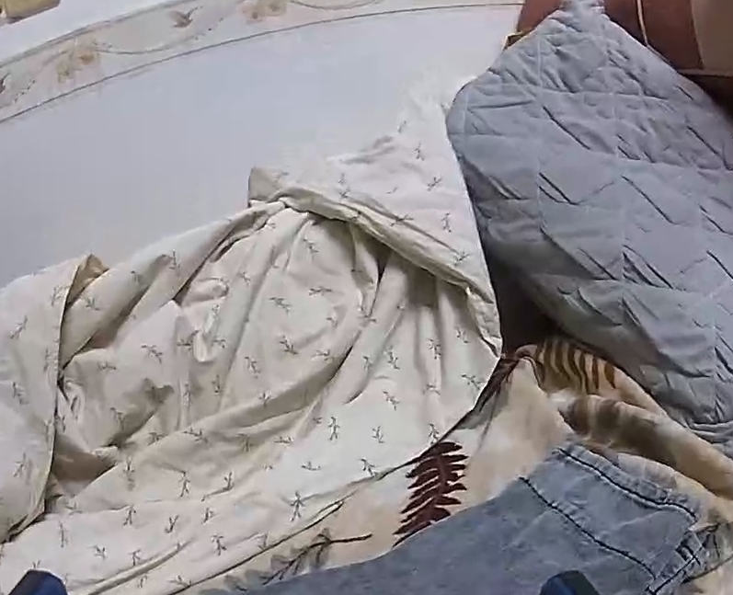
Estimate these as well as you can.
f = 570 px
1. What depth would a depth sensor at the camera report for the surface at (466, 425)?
The surface at (466, 425) sits about 56.8 cm away.
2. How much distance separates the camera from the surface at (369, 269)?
It's 63.2 cm away.
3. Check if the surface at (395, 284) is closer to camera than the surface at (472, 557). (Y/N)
N
